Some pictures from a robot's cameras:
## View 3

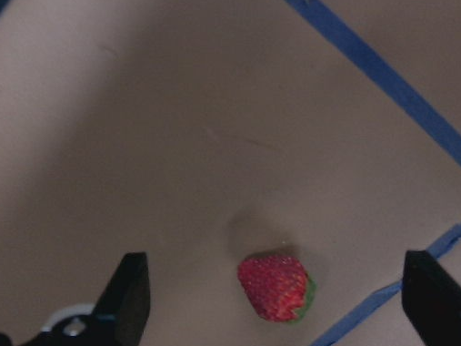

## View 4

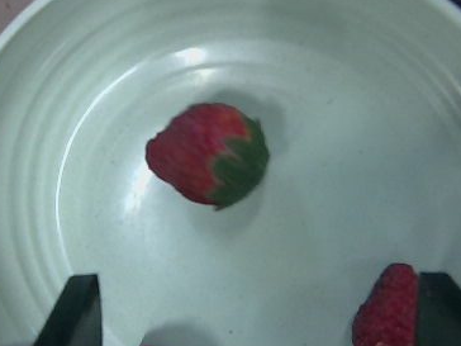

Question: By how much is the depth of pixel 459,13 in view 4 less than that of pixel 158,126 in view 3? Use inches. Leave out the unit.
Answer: 1.9

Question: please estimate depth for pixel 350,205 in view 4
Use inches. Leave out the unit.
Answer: 7.5

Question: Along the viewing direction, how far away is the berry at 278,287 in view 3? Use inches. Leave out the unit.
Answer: 7.8

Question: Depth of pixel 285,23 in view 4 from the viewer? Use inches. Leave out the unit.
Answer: 6.8

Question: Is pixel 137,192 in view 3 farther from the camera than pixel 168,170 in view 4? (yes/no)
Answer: yes

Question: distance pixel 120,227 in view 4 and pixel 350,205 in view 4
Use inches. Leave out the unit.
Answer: 3.1

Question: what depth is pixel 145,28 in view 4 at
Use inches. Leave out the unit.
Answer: 7.0

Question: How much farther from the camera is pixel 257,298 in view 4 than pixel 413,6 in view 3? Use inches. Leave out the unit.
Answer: 1.4

